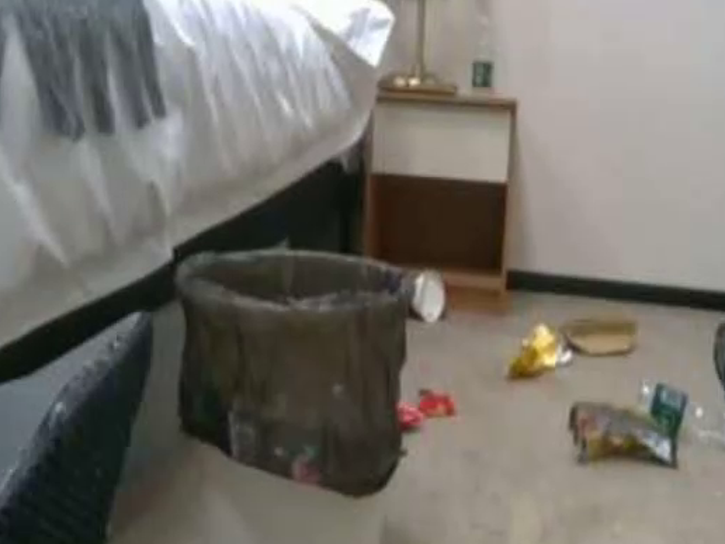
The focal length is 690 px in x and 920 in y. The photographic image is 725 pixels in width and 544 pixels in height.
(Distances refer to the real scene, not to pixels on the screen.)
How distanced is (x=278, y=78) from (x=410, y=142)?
622 mm

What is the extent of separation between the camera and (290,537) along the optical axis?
24.82 inches

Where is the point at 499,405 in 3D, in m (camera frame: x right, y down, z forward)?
(0.245, 0.180, 1.219)

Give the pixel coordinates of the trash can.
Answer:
[291,426]

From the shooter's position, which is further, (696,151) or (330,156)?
(696,151)

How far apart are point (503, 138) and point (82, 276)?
1210 millimetres

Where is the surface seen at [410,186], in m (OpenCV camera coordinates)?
(0.135, -0.176, 1.927)

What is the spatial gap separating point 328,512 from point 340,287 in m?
0.232

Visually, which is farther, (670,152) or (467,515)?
(670,152)

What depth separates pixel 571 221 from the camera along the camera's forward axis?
77.75 inches

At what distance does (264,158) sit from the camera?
111.1 cm

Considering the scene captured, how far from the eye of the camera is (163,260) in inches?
31.22

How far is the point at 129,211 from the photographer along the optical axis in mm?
724

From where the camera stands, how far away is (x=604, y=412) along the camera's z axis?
1.035m

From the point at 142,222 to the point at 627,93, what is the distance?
152.6 centimetres

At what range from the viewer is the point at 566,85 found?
191.8 cm

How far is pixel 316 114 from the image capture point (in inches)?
53.30

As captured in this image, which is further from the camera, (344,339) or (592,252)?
(592,252)
